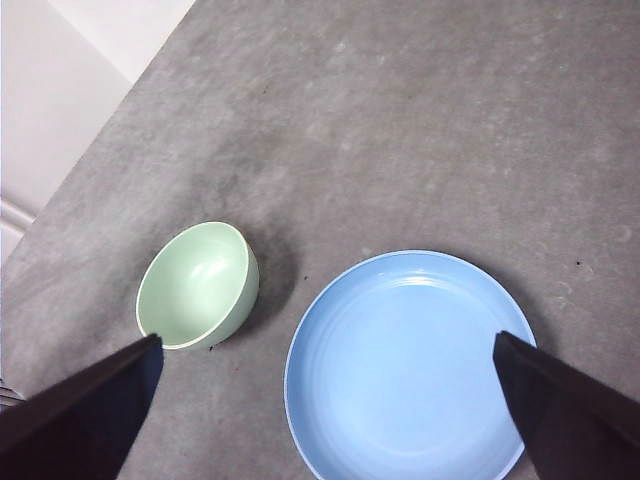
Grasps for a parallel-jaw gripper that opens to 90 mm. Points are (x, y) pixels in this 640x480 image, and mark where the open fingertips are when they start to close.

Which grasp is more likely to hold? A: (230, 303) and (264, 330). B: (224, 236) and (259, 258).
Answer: A

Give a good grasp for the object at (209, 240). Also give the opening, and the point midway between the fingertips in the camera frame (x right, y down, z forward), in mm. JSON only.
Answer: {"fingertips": [[225, 272], [256, 222]], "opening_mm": 64, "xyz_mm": [-94, 9, 487]}

